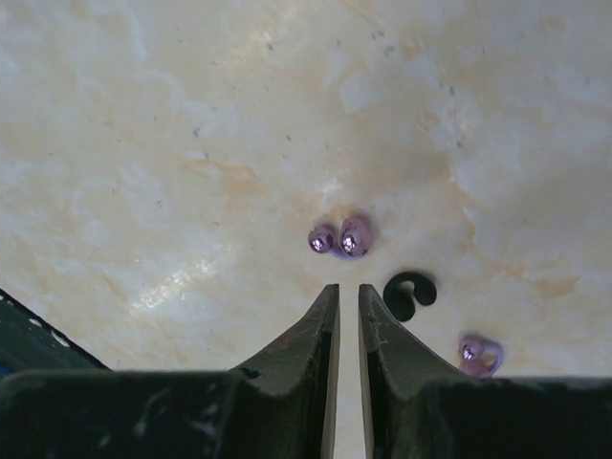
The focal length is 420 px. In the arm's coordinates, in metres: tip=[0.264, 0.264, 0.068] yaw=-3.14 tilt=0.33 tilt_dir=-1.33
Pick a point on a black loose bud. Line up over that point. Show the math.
Black loose bud: pixel (406, 294)
Spot straight below the gripper: (358, 231)
Offset right in the picture ≈ 0.025 m
Offset up in the picture ≈ -0.043 m
Picture right, in the arm's axes = (cos(yaw), sin(yaw)) = (cos(-3.14), sin(-3.14)) = (-1.000, -0.002)
Picture up, in the arm's axes = (-sin(yaw), cos(yaw)) = (0.002, -1.000)
Move = offset right · picture right + offset up · picture up = 0.025 · (-1.000, -0.002) + (-0.043) · (0.002, -1.000) = (-0.025, 0.043) m
Target = tip + move = (0.264, 0.264) + (-0.025, 0.043) = (0.239, 0.307) m
Length of the move = √((-0.025)² + 0.043²) = 0.050 m
Lined up already (within 0.02 m)? 0.050 ≥ 0.02, so no
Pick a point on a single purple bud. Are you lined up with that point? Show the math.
Single purple bud: pixel (480, 355)
Spot straight below the gripper: (358, 231)
Offset right in the picture ≈ 0.069 m
Offset up in the picture ≈ -0.084 m
Picture right, in the arm's axes = (cos(yaw), sin(yaw)) = (cos(-3.14), sin(-3.14)) = (-1.000, -0.002)
Picture up, in the arm's axes = (-sin(yaw), cos(yaw)) = (0.002, -1.000)
Move = offset right · picture right + offset up · picture up = 0.069 · (-1.000, -0.002) + (-0.084) · (0.002, -1.000) = (-0.069, 0.084) m
Target = tip + move = (0.264, 0.264) + (-0.069, 0.084) = (0.195, 0.348) m
Length of the move = √((-0.069)² + 0.084²) = 0.109 m
Lined up (within 0.02 m)? 0.109 ≥ 0.02, so no
